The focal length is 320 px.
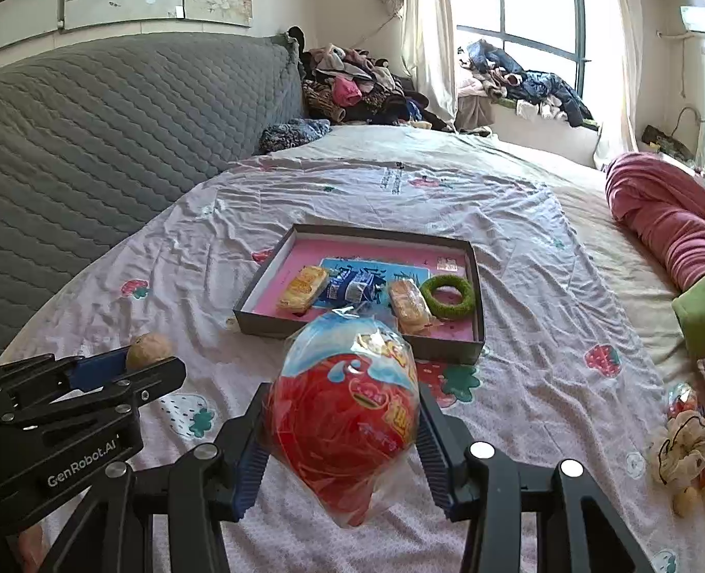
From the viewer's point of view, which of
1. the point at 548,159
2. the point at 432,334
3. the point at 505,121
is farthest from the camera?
the point at 505,121

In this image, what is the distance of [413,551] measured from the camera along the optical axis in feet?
0.580

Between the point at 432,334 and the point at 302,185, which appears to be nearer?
the point at 432,334

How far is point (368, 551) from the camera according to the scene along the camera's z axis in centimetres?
17.9

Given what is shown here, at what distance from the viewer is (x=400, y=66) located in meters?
2.582

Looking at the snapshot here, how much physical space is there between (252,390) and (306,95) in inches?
81.32

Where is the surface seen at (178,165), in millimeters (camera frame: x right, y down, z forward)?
(-554, -399, 861)

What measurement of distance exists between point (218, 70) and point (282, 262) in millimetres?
1073

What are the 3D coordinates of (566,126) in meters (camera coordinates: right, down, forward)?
(2.243, -1.723, 2.461)

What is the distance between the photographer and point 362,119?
6.469ft

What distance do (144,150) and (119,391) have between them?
2.976ft

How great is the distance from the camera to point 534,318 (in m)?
0.388

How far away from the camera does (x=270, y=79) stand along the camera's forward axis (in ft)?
4.612

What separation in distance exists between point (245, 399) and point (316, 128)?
1539 millimetres

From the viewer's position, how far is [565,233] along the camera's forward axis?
588mm

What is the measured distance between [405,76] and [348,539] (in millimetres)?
3367

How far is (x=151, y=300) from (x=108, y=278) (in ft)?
0.552

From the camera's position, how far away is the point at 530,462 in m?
0.229

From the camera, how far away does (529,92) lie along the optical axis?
2.453 metres

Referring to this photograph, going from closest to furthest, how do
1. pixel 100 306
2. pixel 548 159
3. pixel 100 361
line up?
pixel 100 361 → pixel 100 306 → pixel 548 159

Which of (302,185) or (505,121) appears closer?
(302,185)

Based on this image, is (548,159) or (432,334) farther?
(548,159)

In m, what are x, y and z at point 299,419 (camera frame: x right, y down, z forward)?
(-0.014, 0.035, 0.078)
